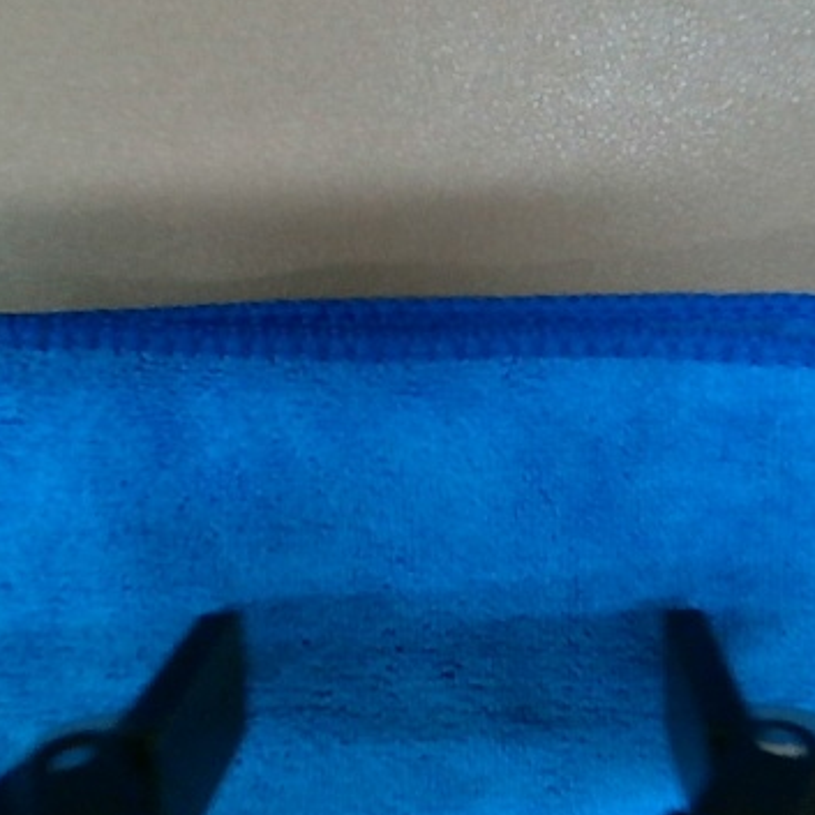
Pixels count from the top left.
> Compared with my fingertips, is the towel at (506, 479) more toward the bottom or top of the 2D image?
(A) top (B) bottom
A
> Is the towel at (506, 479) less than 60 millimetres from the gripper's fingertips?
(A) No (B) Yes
B
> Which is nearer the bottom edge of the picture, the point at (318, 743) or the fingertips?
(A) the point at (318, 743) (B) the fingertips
A
